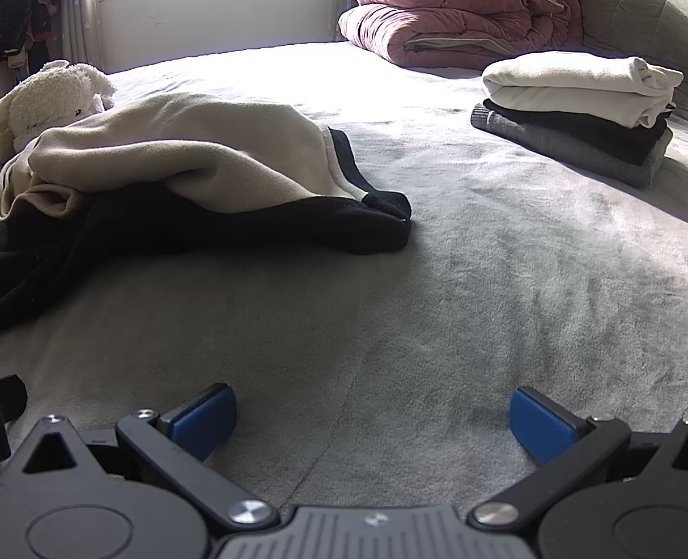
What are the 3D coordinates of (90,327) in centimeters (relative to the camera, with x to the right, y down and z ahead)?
(-12.0, 2.2, 17.3)

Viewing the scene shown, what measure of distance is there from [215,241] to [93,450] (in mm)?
144

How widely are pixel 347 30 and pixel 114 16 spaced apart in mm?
1788

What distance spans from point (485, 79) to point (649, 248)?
0.245 m

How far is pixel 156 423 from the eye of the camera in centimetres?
9.2

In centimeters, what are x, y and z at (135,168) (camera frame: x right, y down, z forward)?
(-11.3, -6.0, 20.2)

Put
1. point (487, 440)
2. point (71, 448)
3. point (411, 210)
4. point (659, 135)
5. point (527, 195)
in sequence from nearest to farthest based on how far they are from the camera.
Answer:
point (71, 448) < point (487, 440) < point (411, 210) < point (527, 195) < point (659, 135)

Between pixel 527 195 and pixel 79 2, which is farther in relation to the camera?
pixel 79 2

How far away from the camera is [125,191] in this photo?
0.210 metres

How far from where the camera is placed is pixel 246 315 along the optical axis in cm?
17.9

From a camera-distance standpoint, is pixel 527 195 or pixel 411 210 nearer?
pixel 411 210

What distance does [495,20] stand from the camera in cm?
80.4

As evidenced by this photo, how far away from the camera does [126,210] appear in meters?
0.208

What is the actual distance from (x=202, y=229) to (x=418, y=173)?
0.584 feet

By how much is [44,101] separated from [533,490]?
0.582 m

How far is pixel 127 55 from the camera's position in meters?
2.060

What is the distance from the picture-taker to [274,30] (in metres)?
2.138

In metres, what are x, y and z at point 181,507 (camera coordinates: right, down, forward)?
(-0.027, 0.036, 0.057)

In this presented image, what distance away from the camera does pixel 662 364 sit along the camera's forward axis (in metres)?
0.145

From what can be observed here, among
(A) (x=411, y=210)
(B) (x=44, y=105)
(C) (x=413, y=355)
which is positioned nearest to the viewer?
(C) (x=413, y=355)

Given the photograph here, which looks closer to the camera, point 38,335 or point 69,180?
point 38,335

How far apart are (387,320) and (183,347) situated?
0.086 meters

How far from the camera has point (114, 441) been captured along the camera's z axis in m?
0.082
